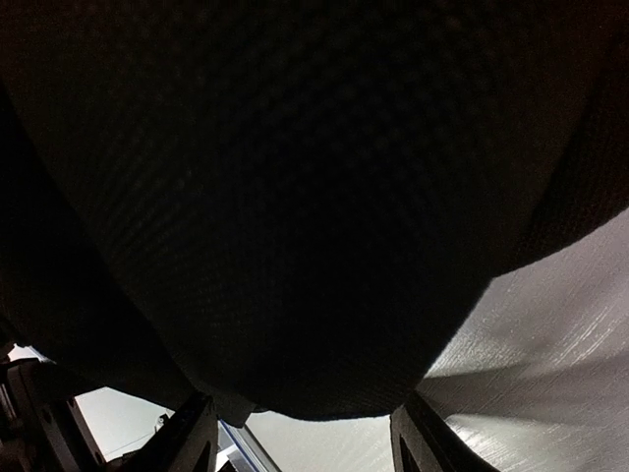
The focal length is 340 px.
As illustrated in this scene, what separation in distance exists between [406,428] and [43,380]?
15.3 cm

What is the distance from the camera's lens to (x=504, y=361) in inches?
2.53

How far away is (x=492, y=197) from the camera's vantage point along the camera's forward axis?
1.69 inches

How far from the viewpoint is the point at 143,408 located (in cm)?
174.0

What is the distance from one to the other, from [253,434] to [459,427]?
0.319 meters

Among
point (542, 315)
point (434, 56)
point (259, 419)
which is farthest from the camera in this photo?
point (259, 419)

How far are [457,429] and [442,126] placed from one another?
88mm

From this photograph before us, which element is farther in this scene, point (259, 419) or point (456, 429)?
point (259, 419)

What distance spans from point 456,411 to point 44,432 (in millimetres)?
164

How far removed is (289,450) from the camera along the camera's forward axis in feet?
0.803

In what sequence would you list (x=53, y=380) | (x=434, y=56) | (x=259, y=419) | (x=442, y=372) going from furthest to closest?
1. (x=259, y=419)
2. (x=53, y=380)
3. (x=442, y=372)
4. (x=434, y=56)

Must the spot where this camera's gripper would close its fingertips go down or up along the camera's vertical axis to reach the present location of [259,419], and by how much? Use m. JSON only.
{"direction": "down", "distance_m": 0.117}

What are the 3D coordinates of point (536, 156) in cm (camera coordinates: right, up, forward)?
(3.3, 1.2, 4.1)

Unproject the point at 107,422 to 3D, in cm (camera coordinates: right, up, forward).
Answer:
(-123.4, -114.5, 162.5)

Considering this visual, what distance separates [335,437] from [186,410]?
109 millimetres

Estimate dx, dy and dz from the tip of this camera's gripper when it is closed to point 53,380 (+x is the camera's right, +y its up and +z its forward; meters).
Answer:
(-0.121, -0.016, 0.024)

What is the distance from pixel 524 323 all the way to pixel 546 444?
3.7 centimetres

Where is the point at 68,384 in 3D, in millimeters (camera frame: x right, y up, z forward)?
(-115, -71, 124)

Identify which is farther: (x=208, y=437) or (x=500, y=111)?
(x=208, y=437)

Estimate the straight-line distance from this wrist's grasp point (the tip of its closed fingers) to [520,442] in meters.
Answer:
0.061

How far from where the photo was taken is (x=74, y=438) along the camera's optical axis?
140mm

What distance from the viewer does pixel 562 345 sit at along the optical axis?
0.170 feet

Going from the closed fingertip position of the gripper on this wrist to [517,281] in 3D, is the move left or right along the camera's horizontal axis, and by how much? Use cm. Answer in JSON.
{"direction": "right", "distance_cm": 3.9}

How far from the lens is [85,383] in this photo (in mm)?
132

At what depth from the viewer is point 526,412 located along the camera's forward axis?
0.203 ft

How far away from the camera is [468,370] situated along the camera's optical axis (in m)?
0.074

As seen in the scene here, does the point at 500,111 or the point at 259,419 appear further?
the point at 259,419
